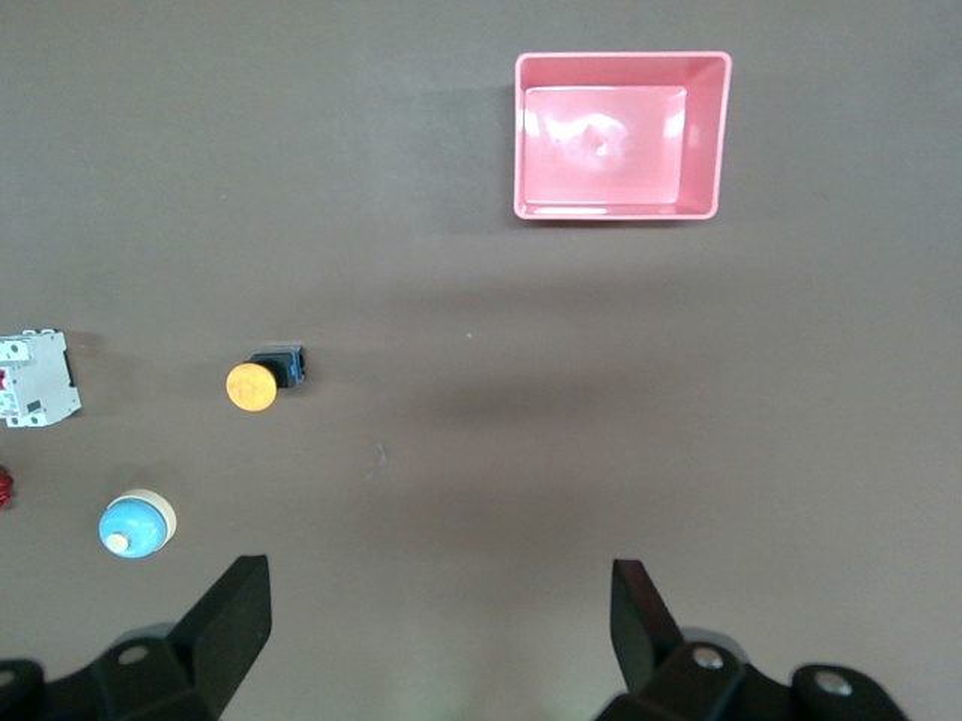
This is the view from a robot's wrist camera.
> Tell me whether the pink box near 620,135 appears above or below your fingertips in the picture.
above
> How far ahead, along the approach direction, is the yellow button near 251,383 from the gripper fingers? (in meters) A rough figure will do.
0.29
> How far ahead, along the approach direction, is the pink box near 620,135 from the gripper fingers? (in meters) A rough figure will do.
0.32
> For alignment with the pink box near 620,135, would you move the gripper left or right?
right
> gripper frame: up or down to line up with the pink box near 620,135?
up
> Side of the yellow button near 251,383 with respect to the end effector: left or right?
left
